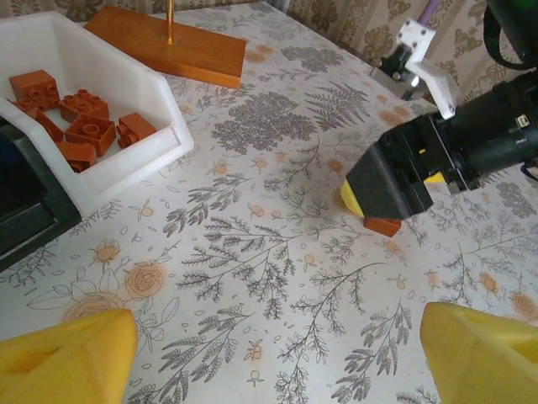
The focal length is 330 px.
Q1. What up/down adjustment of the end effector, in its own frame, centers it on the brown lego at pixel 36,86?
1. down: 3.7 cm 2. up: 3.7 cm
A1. 2. up: 3.7 cm

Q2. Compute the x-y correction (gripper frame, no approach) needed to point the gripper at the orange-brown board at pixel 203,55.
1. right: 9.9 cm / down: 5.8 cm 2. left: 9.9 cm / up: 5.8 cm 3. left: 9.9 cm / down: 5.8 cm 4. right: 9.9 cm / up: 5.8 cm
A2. 2. left: 9.9 cm / up: 5.8 cm

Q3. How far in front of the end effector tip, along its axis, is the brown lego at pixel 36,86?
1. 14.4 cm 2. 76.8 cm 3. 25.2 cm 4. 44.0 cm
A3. 3. 25.2 cm

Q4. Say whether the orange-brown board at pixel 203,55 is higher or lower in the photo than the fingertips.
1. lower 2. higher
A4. 2. higher

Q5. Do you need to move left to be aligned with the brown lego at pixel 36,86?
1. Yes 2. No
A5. 1. Yes

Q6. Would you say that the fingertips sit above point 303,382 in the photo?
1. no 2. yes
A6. 2. yes

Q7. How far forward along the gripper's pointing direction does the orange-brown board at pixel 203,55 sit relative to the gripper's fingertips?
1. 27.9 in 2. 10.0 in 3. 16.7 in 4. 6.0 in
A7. 3. 16.7 in

